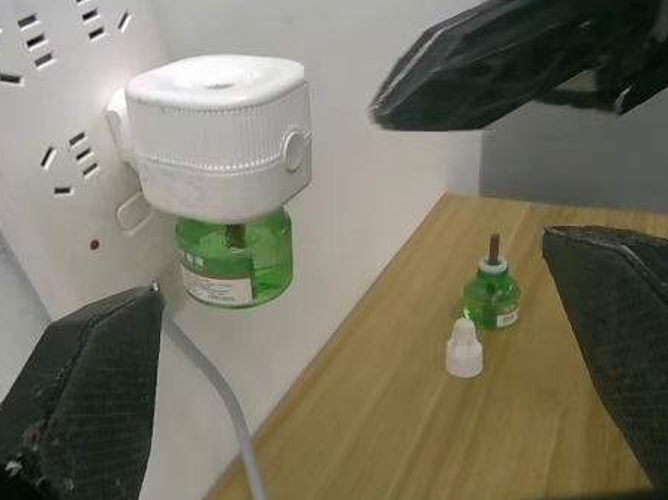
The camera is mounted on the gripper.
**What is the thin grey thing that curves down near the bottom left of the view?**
It looks like a cable.

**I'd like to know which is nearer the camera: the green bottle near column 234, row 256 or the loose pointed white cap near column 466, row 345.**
The green bottle.

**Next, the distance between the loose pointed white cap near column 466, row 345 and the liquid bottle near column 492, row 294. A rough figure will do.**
56 millimeters.

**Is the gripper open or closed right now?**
The gripper is open, with its dark fingers spread apart.

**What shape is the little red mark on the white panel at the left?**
A small round dot.

